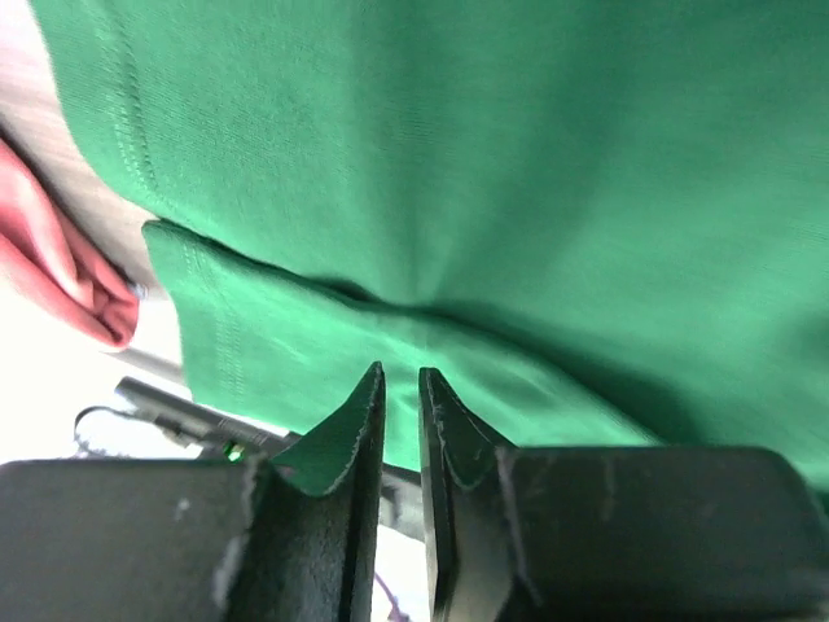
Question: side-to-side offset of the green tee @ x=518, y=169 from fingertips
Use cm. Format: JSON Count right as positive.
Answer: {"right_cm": 2.4}

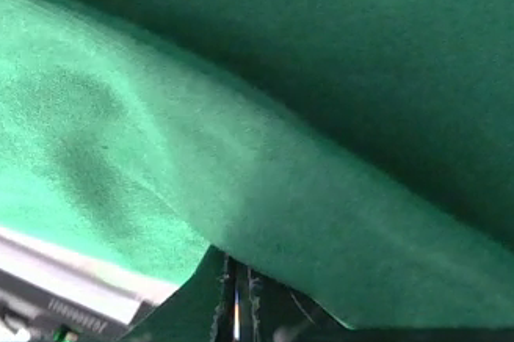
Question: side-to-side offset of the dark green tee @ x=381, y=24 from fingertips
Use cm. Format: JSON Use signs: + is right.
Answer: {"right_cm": 2.3}

